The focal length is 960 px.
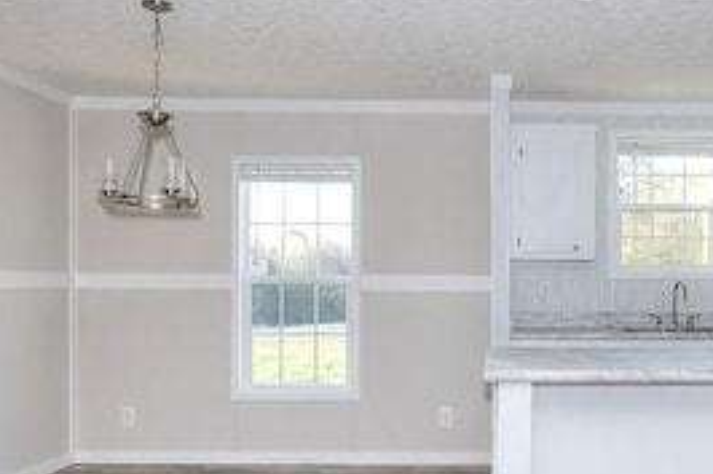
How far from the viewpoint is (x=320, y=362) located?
6431 millimetres

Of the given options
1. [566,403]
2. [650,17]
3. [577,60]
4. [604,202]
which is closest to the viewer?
[566,403]

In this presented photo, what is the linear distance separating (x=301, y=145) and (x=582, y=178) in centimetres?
185

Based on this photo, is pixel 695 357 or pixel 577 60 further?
pixel 577 60

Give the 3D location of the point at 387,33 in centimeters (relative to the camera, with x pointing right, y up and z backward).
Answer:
(16, 96, -463)

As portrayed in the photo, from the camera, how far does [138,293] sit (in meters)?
6.60

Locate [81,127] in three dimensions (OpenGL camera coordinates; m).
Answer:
(-1.75, 0.70, -6.68)

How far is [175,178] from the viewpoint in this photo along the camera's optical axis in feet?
12.7

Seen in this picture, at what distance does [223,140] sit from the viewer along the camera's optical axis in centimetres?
654

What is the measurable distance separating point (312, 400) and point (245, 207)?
135cm

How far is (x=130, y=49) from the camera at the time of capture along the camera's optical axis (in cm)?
521

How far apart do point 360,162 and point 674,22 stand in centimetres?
262

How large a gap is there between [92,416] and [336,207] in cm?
210

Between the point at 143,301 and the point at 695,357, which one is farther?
the point at 143,301

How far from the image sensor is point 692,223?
612cm

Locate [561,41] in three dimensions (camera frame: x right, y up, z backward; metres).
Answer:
(1.00, 0.95, -4.64)

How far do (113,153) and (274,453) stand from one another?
2.22m

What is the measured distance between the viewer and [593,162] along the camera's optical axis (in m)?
5.99

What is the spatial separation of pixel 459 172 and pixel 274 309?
1523 millimetres

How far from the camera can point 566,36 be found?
178 inches

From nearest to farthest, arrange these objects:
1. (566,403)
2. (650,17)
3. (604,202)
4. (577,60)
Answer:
(566,403) → (650,17) → (577,60) → (604,202)

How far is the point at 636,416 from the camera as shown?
342 cm

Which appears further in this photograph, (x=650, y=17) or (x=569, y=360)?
(x=650, y=17)
